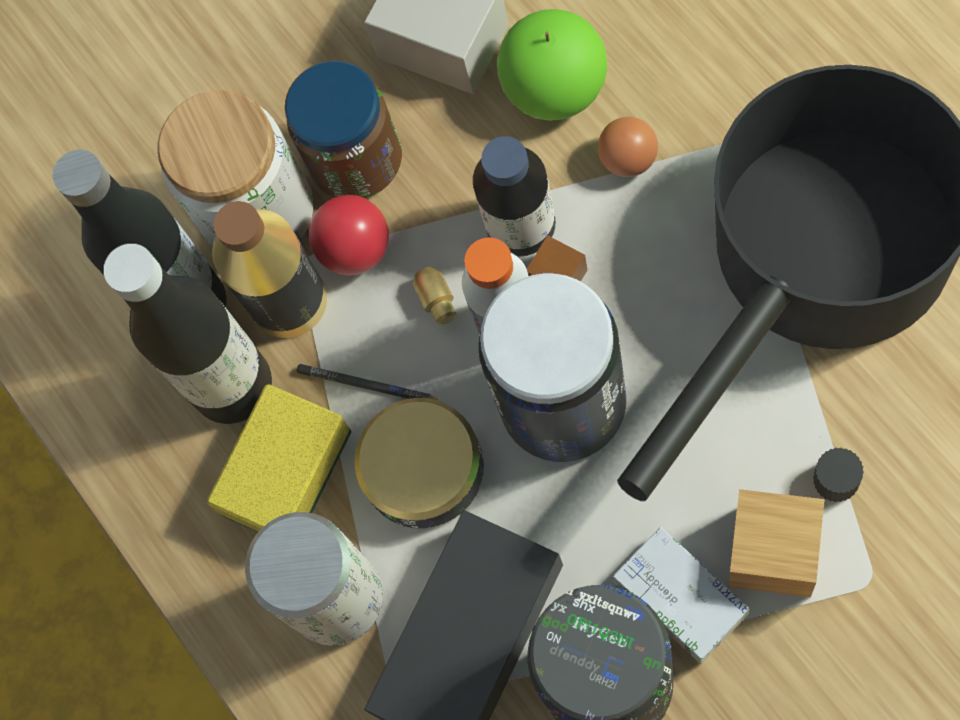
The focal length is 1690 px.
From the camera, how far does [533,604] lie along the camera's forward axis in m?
1.086

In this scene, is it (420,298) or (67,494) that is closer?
(420,298)

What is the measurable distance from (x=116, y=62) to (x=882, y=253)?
1.945ft

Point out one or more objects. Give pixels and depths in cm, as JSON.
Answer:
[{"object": "pencil", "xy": [362, 383], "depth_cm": 118.3}, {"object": "cap", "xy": [838, 474], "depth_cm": 110.3}]

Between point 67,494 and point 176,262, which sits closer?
point 176,262

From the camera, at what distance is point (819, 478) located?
110.4 cm

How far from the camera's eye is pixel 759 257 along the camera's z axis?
1.179 m

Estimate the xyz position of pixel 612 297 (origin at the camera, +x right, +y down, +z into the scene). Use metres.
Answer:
(0.093, -0.044, 1.188)

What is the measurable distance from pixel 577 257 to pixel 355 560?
27.1cm

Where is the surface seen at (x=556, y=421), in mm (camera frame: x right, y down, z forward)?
(48, 38, 1053)

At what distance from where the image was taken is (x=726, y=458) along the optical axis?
3.748 ft

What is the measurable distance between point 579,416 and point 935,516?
0.256 meters

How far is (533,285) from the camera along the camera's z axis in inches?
40.90

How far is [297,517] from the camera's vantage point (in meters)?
1.039

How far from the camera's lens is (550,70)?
46.19 inches

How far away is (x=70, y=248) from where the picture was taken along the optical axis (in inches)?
49.26

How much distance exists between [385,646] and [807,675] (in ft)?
0.914

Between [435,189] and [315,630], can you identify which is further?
[435,189]
